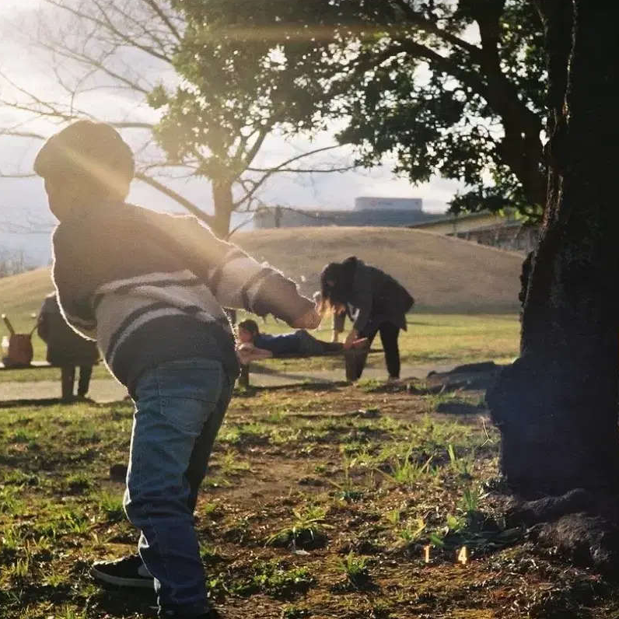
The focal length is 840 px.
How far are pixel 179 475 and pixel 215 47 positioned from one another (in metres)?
7.70

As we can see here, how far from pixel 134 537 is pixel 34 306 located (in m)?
36.7

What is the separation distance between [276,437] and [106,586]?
10.3ft

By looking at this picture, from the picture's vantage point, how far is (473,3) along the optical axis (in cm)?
991

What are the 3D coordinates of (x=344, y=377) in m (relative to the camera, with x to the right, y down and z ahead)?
(0.58, 1.13, 13.97)

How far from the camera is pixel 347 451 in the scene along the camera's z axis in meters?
5.68

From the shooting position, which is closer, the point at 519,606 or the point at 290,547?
the point at 519,606

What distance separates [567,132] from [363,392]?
5.79 meters

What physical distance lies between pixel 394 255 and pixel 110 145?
47504mm

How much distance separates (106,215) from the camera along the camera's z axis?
2936 mm

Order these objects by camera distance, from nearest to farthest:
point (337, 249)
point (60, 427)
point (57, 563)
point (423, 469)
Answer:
1. point (57, 563)
2. point (423, 469)
3. point (60, 427)
4. point (337, 249)

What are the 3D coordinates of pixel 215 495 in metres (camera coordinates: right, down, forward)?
(-0.52, 1.03, 4.66)

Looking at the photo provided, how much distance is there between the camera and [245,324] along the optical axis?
1044cm

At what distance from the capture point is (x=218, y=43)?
941 cm

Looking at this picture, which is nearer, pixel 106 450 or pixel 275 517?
pixel 275 517

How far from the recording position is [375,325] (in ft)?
36.0

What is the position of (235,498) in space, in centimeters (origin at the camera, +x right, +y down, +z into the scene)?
(-41, 103, 459)

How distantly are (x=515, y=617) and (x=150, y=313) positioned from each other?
1581 mm

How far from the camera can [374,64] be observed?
10186mm

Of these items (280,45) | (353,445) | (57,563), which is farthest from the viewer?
(280,45)

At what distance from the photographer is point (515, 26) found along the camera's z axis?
11255 millimetres

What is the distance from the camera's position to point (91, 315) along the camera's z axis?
299 cm

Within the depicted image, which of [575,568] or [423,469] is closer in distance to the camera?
[575,568]
